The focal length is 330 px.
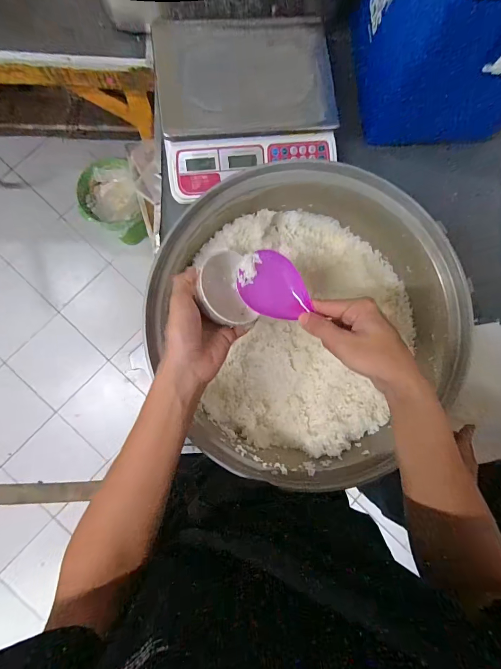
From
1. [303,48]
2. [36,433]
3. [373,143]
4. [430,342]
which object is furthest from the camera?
[36,433]

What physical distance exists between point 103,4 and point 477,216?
0.944m

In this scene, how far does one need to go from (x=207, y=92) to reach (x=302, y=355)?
0.502 metres

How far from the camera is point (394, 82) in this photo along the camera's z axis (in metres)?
0.652

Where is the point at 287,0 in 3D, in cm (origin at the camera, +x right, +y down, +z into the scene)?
(7.2, -65.9, 65.3)

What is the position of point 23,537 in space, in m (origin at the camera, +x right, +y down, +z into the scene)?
(-0.995, 0.890, 1.450)

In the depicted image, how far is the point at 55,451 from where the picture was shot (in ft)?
4.540

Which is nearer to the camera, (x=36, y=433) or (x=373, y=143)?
(x=373, y=143)

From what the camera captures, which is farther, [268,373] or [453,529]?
[268,373]

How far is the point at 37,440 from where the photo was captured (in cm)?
139.6

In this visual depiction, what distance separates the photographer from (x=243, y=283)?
1.222 ft

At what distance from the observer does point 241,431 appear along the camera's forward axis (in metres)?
0.549

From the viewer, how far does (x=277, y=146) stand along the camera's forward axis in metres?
0.630

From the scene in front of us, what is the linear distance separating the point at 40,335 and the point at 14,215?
532 mm

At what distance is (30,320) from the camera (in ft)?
6.894

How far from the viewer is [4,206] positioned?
1.437 m

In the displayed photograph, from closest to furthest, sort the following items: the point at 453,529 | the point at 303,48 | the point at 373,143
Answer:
the point at 453,529, the point at 303,48, the point at 373,143

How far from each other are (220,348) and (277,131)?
49.4 centimetres

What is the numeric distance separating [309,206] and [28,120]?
1.325m

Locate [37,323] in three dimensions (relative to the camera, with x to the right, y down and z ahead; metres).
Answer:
(-1.375, -0.072, 2.136)

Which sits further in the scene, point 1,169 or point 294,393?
point 1,169

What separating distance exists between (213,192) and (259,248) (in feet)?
0.409

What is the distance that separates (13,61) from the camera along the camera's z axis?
2.394 feet
